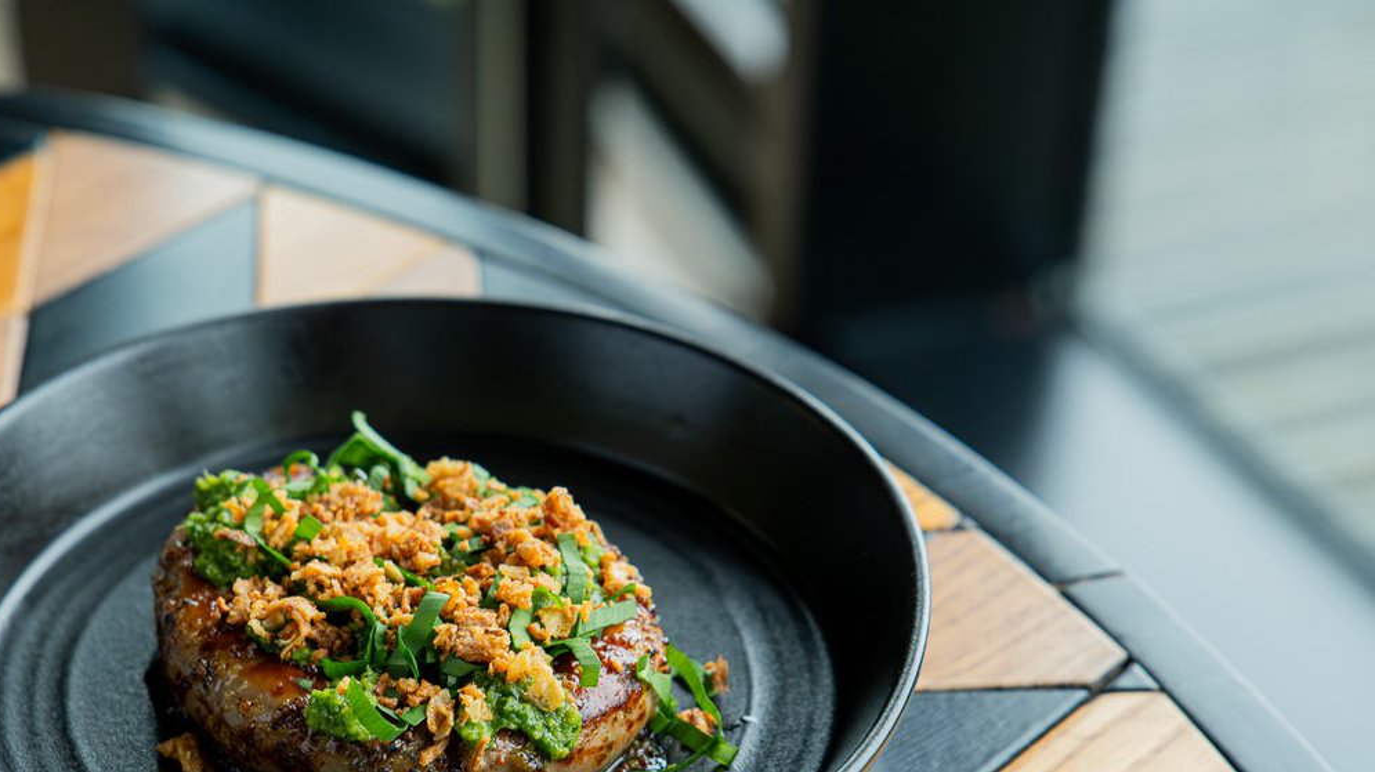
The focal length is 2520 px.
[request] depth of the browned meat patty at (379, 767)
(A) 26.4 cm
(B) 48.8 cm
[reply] B
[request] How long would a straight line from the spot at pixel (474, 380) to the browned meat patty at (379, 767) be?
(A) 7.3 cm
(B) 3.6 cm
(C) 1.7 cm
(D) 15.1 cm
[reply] D
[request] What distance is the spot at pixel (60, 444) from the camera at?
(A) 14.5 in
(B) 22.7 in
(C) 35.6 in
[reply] B
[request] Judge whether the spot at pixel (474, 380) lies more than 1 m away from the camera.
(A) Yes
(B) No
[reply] B
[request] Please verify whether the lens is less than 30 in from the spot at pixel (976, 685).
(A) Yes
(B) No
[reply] A
